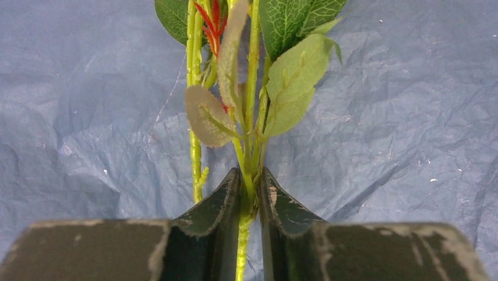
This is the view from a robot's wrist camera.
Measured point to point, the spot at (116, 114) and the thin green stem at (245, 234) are 10.5 cm apart.
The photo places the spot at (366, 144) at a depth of 13.8 cm.
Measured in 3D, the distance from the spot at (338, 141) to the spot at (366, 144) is 1.5 cm.
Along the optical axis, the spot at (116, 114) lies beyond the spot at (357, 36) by 2.6 cm.
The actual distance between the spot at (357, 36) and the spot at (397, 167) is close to 7.3 cm.
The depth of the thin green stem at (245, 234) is 14.1 cm.
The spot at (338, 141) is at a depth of 14.0 cm.
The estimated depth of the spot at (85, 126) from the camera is 15.6 cm.
